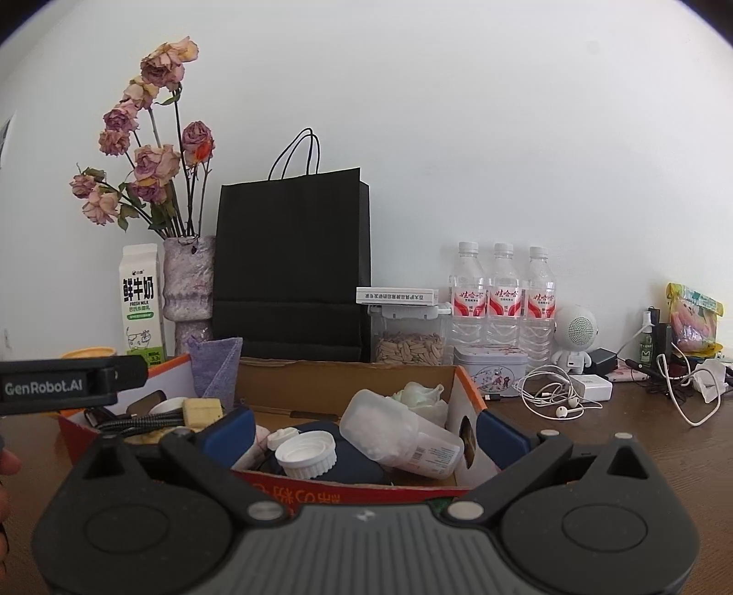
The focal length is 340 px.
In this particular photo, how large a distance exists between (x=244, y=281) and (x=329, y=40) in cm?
55.8

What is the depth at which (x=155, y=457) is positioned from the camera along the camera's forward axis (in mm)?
73

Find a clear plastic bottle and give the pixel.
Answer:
[399, 433]

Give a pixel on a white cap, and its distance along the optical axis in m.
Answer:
[307, 453], 0.210 m

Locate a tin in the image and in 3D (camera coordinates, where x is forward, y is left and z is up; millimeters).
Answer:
(490, 371), at (456, -173, -58)

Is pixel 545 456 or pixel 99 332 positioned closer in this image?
pixel 545 456

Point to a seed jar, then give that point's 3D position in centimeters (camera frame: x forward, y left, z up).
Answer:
(408, 339), at (49.0, -5.9, -1.3)

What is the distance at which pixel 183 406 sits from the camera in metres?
0.236

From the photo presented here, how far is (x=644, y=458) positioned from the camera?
61 millimetres

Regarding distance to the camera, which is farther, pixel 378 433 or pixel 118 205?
pixel 118 205

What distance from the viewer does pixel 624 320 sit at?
21.03 inches

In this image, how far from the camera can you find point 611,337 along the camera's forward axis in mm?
544

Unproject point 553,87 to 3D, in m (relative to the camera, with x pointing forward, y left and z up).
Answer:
(0.484, -0.379, 0.496)

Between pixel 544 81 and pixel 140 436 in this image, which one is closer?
pixel 140 436

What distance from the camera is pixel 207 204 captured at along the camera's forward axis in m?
0.616

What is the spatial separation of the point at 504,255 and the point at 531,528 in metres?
0.548

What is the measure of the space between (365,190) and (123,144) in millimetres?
484

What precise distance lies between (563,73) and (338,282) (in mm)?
658

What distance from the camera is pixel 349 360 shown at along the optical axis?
0.503 metres

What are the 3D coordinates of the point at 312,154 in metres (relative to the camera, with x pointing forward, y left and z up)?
(0.571, 0.103, 0.328)

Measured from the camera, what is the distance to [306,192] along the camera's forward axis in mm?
488
